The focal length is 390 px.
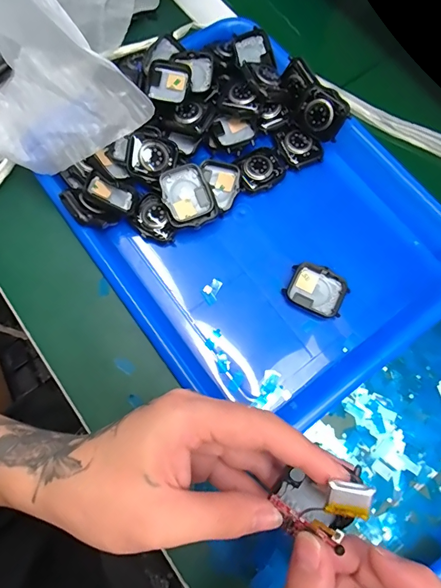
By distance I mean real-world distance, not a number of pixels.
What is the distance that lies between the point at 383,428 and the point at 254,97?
0.954ft

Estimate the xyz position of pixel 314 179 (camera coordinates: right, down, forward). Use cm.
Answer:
(8.4, -10.2, 34.6)

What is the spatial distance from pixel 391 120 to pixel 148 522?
1.273ft

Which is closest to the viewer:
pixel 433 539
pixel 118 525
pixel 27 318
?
pixel 118 525

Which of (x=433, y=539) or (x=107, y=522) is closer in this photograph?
(x=107, y=522)

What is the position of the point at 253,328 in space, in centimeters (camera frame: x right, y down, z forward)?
(2.6, 2.8, 31.6)

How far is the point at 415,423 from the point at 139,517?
0.732 feet

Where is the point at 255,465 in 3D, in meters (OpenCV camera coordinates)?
(0.019, 0.093, 0.212)

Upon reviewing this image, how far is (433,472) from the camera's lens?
11.33 inches

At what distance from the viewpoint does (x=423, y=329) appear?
289 millimetres

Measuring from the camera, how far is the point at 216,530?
181 millimetres

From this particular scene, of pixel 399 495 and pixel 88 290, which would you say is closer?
pixel 399 495

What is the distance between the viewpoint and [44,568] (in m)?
0.30

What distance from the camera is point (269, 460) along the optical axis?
21.2 cm

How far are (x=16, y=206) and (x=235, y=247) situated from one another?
0.646 feet

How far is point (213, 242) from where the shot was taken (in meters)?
0.34

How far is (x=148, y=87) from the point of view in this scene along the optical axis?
33.6 cm

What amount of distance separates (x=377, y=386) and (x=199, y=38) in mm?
347

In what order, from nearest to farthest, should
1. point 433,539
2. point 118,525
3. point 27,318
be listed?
point 118,525, point 433,539, point 27,318

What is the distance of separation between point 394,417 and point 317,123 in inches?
9.81

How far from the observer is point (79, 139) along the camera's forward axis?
0.30m

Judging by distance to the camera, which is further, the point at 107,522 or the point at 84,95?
the point at 84,95

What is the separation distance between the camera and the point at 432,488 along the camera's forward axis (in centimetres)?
28.5
